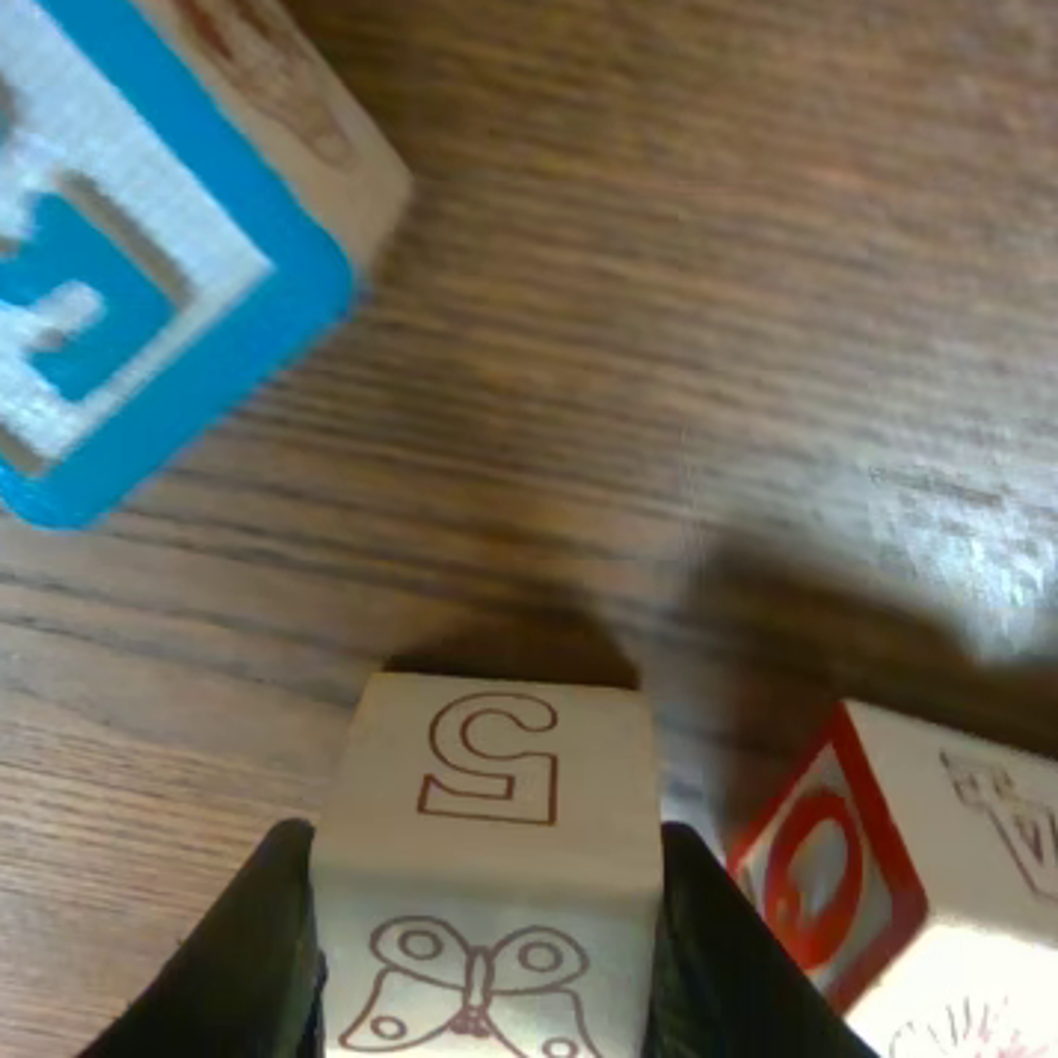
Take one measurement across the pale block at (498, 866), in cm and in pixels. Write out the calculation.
Actual size ~ 2.9 cm
Edge pixels: (312, 866), (659, 866)
Apparent size = 659 - 312 = 347 px
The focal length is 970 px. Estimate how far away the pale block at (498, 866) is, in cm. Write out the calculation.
Distance = focal length * actual size / apparent size = 970 * 2.9 / 347 = 8.1 cm
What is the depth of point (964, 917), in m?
0.08
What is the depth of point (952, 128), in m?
0.08
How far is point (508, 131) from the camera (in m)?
0.08
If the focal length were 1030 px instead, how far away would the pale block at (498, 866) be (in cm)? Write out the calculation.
Distance = focal length * actual size / apparent size = 1030 * 2.9 / 347 = 8.6 cm
